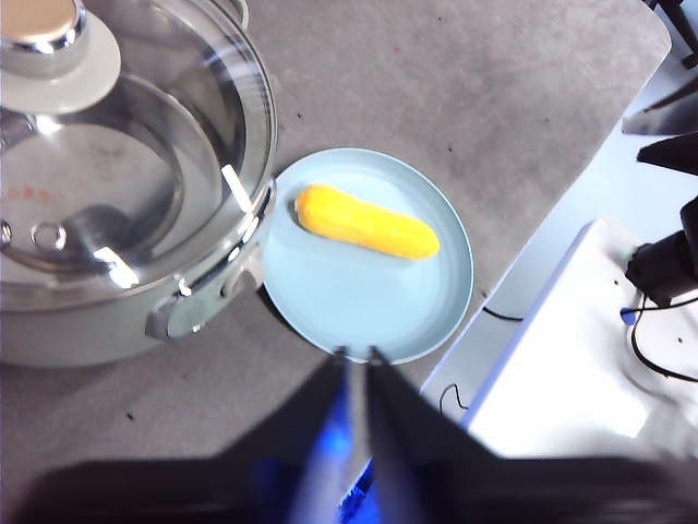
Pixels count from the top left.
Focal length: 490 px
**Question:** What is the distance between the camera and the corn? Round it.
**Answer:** Approx. 41 centimetres.

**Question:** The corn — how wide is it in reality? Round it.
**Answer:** Approx. 4 centimetres.

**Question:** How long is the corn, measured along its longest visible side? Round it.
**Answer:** Approx. 13 centimetres.

